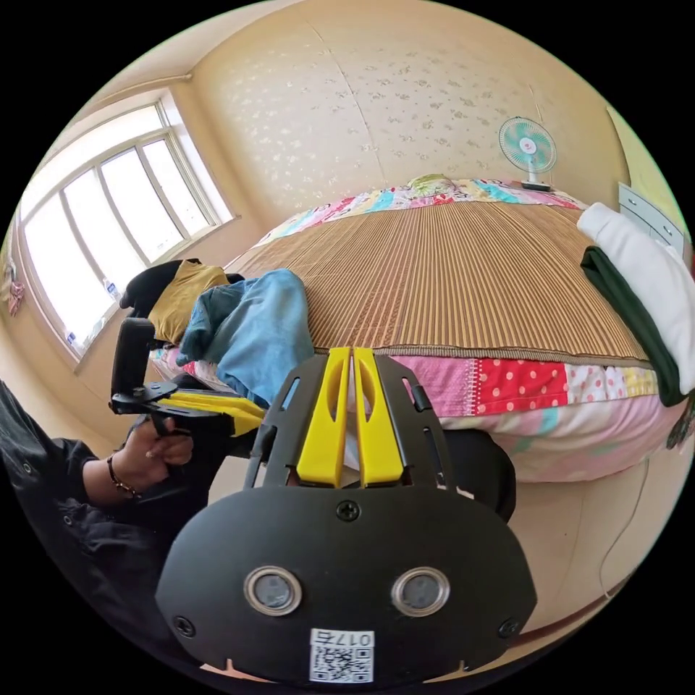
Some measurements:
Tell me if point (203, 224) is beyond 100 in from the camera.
no
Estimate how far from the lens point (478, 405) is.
Maybe 18 cm.
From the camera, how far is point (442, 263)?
Roughly 36 cm from the viewpoint.
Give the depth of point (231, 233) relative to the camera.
Roughly 151 cm from the viewpoint.
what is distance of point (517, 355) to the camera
Depth: 18 cm.
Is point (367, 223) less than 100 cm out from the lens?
yes
